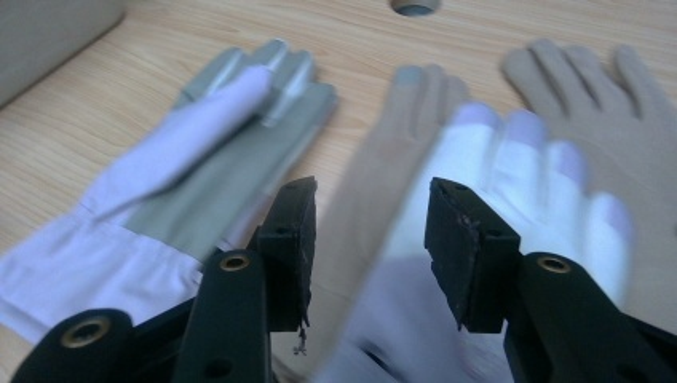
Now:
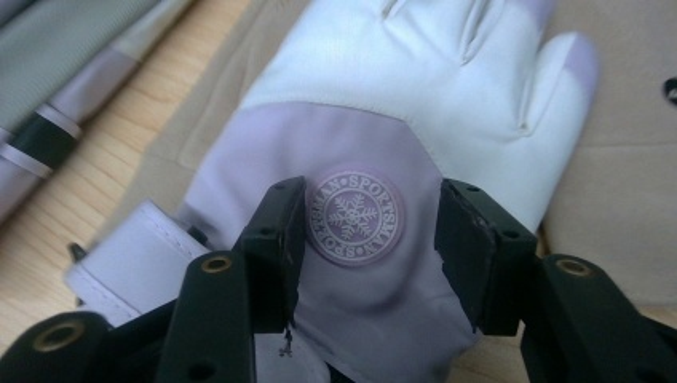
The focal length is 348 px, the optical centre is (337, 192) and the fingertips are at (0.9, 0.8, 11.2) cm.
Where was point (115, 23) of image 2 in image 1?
[263, 172]
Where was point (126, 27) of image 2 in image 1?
[269, 174]
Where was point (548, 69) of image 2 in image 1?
[594, 223]
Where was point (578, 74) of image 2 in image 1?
[618, 229]
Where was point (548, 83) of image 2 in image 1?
[597, 237]
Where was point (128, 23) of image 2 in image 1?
[270, 171]
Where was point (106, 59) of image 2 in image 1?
[259, 200]
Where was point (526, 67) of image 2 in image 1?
[579, 225]
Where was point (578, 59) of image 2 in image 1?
[616, 217]
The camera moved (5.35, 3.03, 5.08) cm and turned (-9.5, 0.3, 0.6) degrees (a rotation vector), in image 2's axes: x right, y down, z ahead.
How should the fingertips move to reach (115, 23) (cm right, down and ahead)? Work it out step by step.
In image 1: (263, 172)
Lens distortion: small
With the camera's turn undone = (263, 172) rotated by (9.5, -0.3, -0.6) degrees = (259, 114)
Disparity in x = 259 - 115 = 144 px
Pixels from centre = 259 - 337 = -78 px
Depth = (focal length * move right - pixels from centre * move ahead) / disparity = (348 * 5.35 - (-78) * 5.08) / 144 = (1861.8 - (-396.24)) / 144 = 2258.04 / 144 = 15.7 cm
Right of the camera = (x - centre x) * depth / focal length = (115 - 337) * 15.7 / 348 = -10.0 cm
Down from the camera = (y - centre y) * depth / focal length = (23 - 192) * 15.7 / 348 = -7.6 cm
Offset = (right, down, depth) - fingertips = (-10.0, -7.6, 15.7) - (0.9, 0.8, 11.2) = (-10.9, -8.4, 4.5) cm
Between the fingers? no
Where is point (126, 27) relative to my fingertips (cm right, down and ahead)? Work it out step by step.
In image 1: (269, 174)
Lens distortion: small
With the camera's turn undone = (269, 174) rotated by (9.5, -0.3, -0.6) degrees = (265, 116)
Disparity in x = 265 - 126 = 139 px
Pixels from centre = 265 - 337 = -72 px
Depth = (focal length * move right - pixels from centre * move ahead) / disparity = (348 * 5.35 - (-72) * 5.08) / 139 = (1861.8 - (-365.76)) / 139 = 2227.56 / 139 = 16.0 cm
Right of the camera: about -9.8 cm
Down from the camera: about -7.7 cm
Offset = (right, down, depth) - fingertips = (-9.8, -7.7, 16.0) - (0.9, 0.8, 11.2) = (-10.7, -8.5, 4.8) cm
Between the fingers? no
